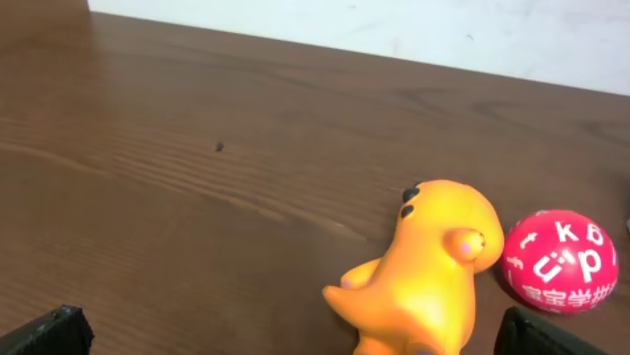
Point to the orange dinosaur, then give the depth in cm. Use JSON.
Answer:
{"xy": [425, 276], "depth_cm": 22.3}

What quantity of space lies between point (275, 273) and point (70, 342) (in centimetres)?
21.2

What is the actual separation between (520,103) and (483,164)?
0.15 m

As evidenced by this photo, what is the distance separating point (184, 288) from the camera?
10.95 inches

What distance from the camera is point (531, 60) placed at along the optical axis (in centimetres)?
55.7

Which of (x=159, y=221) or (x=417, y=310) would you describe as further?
(x=159, y=221)

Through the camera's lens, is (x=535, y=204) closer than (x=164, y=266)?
No

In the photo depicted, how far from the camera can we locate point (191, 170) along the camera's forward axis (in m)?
0.38

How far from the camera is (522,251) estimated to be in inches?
10.60

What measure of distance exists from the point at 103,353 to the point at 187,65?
1.277 feet

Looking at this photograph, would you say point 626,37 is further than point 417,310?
Yes

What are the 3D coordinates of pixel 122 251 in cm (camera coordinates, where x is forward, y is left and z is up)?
(29.7, 13.8, -5.2)

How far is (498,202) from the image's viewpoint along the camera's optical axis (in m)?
0.38

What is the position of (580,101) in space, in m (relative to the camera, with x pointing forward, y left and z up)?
(0.534, -0.316, 0.091)

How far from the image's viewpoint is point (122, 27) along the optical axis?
0.63m

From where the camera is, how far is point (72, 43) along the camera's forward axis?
57.0 centimetres

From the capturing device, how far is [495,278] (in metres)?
0.31

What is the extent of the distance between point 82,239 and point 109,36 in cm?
40.7
